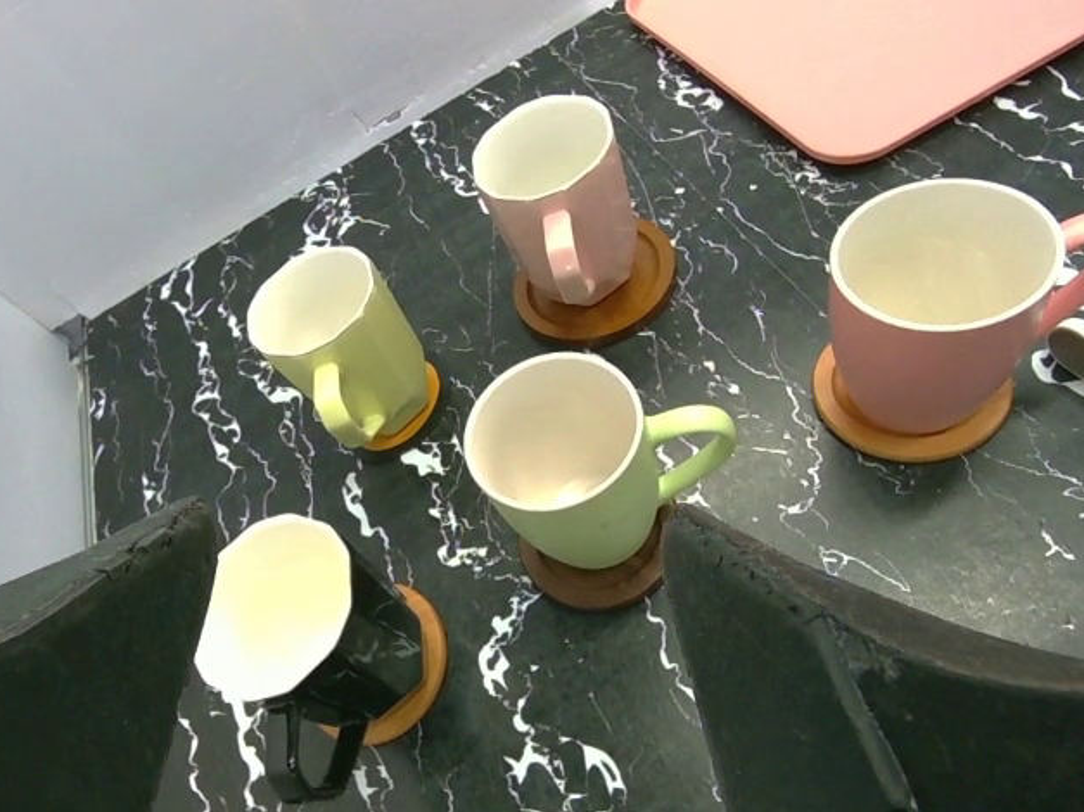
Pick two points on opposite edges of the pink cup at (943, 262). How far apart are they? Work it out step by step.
Actual size ≈ 8.9 cm
Edge pixels: (880, 196), (1028, 351)
Size in pixels = √((1028 - 880)² + (351 - 196)²) = 214 px
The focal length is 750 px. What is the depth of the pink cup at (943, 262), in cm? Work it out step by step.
Distance from the camera = focal length · actual size / size in pixels = 750 · 8.9 / 214 = 31.2 cm
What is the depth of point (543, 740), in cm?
36.9
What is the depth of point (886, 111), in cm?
48.6
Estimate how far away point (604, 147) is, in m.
0.399
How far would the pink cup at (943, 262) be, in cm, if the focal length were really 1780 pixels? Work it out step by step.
Distance from the camera = focal length · actual size / size in pixels = 1780 · 8.9 / 214 = 74.0 cm
